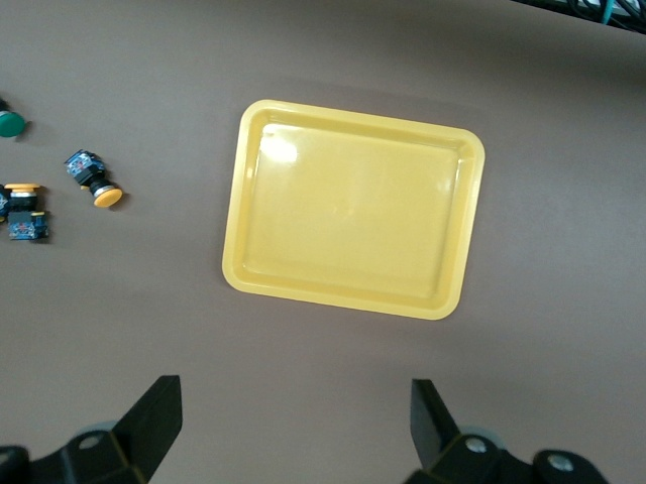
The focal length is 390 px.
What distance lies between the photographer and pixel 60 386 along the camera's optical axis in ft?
1.929

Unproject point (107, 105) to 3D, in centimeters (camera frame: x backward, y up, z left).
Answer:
(-55.7, 19.9, 31.3)

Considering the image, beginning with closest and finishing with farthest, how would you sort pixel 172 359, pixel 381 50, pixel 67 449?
1. pixel 67 449
2. pixel 381 50
3. pixel 172 359

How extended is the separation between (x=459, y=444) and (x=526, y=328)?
1.764 feet

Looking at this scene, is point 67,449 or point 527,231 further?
point 527,231

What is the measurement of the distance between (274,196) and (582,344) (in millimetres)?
504

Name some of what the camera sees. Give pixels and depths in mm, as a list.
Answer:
- yellow button (93, 178): 537 mm
- yellow tray (354, 208): 562 mm

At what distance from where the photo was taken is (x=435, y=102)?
0.550 metres

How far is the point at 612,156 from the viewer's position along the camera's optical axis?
552 millimetres

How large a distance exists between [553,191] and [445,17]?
0.289 m

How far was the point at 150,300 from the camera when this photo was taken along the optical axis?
57.6 centimetres

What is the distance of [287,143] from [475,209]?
28.6 cm

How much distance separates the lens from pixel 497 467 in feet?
0.319

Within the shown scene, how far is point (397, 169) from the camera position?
557 millimetres

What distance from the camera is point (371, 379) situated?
58.0 cm

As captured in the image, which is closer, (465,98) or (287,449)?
(465,98)

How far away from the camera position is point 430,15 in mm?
541

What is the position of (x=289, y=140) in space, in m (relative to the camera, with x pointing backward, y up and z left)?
(-0.556, 0.147, 0.052)
